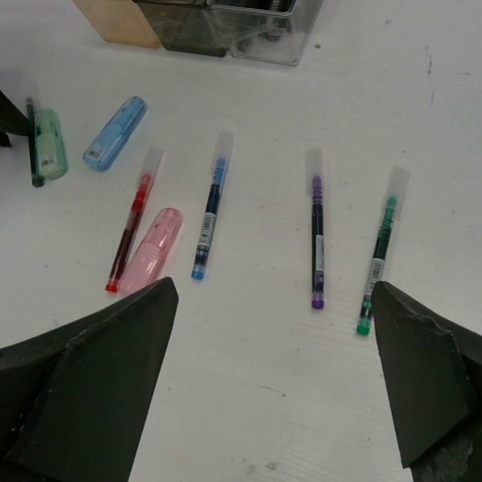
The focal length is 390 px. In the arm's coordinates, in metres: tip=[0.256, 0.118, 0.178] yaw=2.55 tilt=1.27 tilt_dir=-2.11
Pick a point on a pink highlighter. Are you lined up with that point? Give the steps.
Pink highlighter: pixel (143, 270)
Spot straight below the gripper: (318, 348)
Error right in the picture ≈ -0.145 m
Error up in the picture ≈ 0.064 m
Picture right, in the arm's axes = (cos(yaw), sin(yaw)) = (cos(2.55), sin(2.55)) = (-0.830, 0.558)
Picture up, in the arm's axes = (-sin(yaw), cos(yaw)) = (-0.558, -0.830)
Move = error right * picture right + error up * picture up = -0.145 * (-0.830, 0.558) + 0.064 * (-0.558, -0.830) = (0.085, -0.134) m
Goal = tip + move = (0.256, 0.118) + (0.085, -0.134) = (0.341, -0.016) m
Length of the move = sqrt(0.085^2 + (-0.134)^2) = 0.159 m
Lined up (within 0.02 m)? 0.159 >= 0.02, so no
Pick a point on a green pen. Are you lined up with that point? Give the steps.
Green pen: pixel (377, 265)
Spot straight below the gripper: (318, 348)
Error right in the picture ≈ 0.047 m
Error up in the picture ≈ 0.061 m
Picture right, in the arm's axes = (cos(yaw), sin(yaw)) = (cos(2.55), sin(2.55)) = (-0.830, 0.558)
Picture up, in the arm's axes = (-sin(yaw), cos(yaw)) = (-0.558, -0.830)
Move = error right * picture right + error up * picture up = 0.047 * (-0.830, 0.558) + 0.061 * (-0.558, -0.830) = (-0.073, -0.024) m
Goal = tip + move = (0.256, 0.118) + (-0.073, -0.024) = (0.183, 0.094) m
Length of the move = sqrt((-0.073)^2 + (-0.024)^2) = 0.077 m
Lined up (within 0.02 m)? 0.077 >= 0.02, so no
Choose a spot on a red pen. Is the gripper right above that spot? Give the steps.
Red pen: pixel (154, 155)
Spot straight below the gripper: (318, 348)
Error right in the picture ≈ -0.156 m
Error up in the picture ≈ 0.183 m
Picture right, in the arm's axes = (cos(yaw), sin(yaw)) = (cos(2.55), sin(2.55)) = (-0.830, 0.558)
Picture up, in the arm's axes = (-sin(yaw), cos(yaw)) = (-0.558, -0.830)
Move = error right * picture right + error up * picture up = -0.156 * (-0.830, 0.558) + 0.183 * (-0.558, -0.830) = (0.027, -0.239) m
Goal = tip + move = (0.256, 0.118) + (0.027, -0.239) = (0.283, -0.121) m
Length of the move = sqrt(0.027^2 + (-0.239)^2) = 0.241 m
Lined up (within 0.02 m)? 0.241 >= 0.02, so no
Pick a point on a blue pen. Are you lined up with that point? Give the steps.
Blue pen: pixel (225, 138)
Spot straight below the gripper: (318, 348)
Error right in the picture ≈ -0.084 m
Error up in the picture ≈ 0.195 m
Picture right, in the arm's axes = (cos(yaw), sin(yaw)) = (cos(2.55), sin(2.55)) = (-0.830, 0.558)
Picture up, in the arm's axes = (-sin(yaw), cos(yaw)) = (-0.558, -0.830)
Move = error right * picture right + error up * picture up = -0.084 * (-0.830, 0.558) + 0.195 * (-0.558, -0.830) = (-0.039, -0.209) m
Goal = tip + move = (0.256, 0.118) + (-0.039, -0.209) = (0.217, -0.091) m
Length of the move = sqrt((-0.039)^2 + (-0.209)^2) = 0.213 m
Lined up (within 0.02 m)? 0.213 >= 0.02, so no
